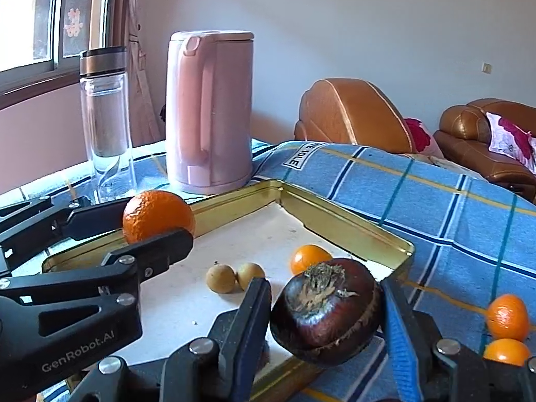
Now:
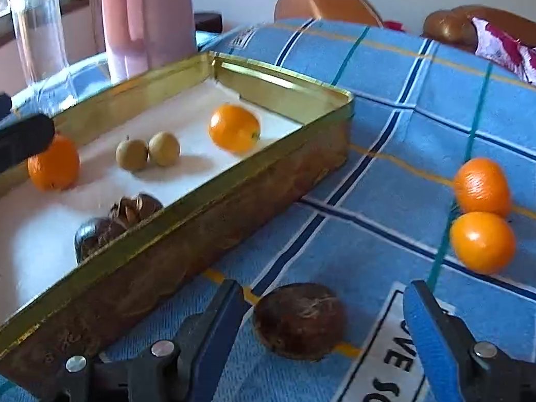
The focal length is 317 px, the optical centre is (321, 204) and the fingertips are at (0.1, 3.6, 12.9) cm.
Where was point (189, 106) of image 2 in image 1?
[258, 229]
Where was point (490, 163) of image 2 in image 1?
[516, 299]
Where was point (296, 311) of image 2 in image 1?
out of view
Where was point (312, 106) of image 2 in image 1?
[374, 247]
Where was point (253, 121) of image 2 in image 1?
[328, 260]
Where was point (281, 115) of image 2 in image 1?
[347, 251]
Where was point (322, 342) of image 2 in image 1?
out of view
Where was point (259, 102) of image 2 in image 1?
[324, 235]
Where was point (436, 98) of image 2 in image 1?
[470, 232]
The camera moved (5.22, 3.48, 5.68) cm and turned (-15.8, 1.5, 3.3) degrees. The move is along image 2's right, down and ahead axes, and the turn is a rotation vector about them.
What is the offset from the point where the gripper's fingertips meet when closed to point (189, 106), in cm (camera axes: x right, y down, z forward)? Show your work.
Match in image 1: (258, 229)
Lens distortion: too large to triangulate
Estimated depth ≈ 29.0 cm
Right of the camera ≈ -13.4 cm
Down from the camera ≈ -9.9 cm
From the fingertips = (right, down, depth) − fingertips = (-13.4, -9.9, 29.0) − (0.1, 3.6, 12.9) = (-13.5, -13.5, 16.1) cm
Would the fingertips close on that exact spot? no
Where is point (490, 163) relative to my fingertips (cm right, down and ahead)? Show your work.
Match in image 1: (516, 299)
Lens distortion: too large to triangulate
Estimated depth ≈ 18.9 cm
Right of the camera ≈ 11.3 cm
Down from the camera ≈ -2.7 cm
From the fingertips = (right, down, depth) − fingertips = (11.3, -2.7, 18.9) − (0.1, 3.6, 12.9) = (11.2, -6.3, 6.0) cm
Would the fingertips close on that exact spot? no
